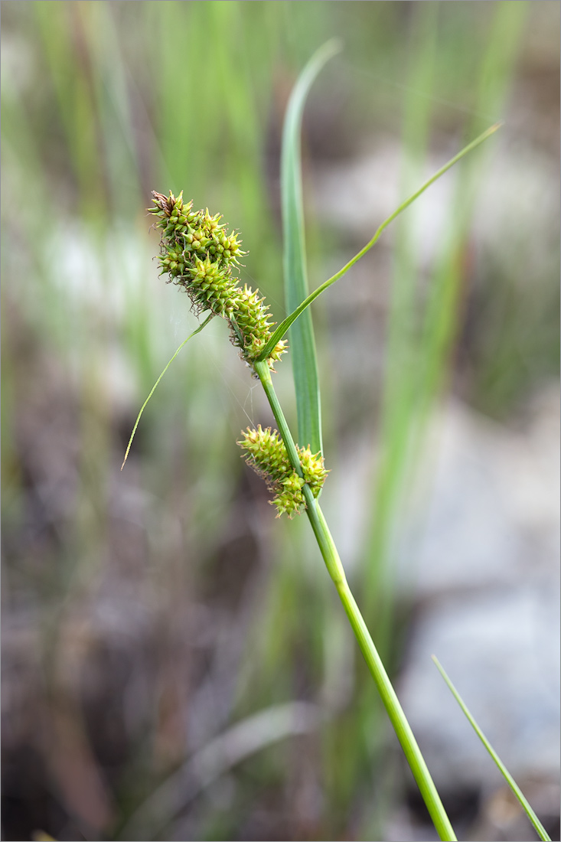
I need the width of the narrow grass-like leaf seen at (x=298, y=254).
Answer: Probably around 3 millimetres.
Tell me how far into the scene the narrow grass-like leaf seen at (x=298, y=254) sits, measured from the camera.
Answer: Maybe 132 millimetres.
